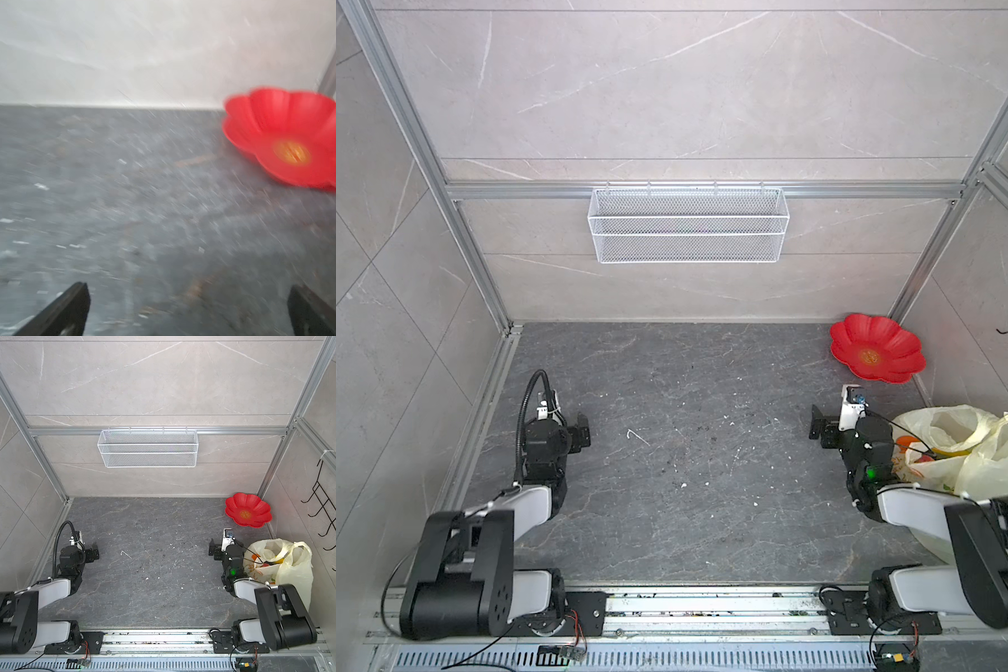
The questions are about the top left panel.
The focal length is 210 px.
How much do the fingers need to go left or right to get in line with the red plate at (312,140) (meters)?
0.228m right

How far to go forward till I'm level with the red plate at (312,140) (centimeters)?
roughly 29.6cm

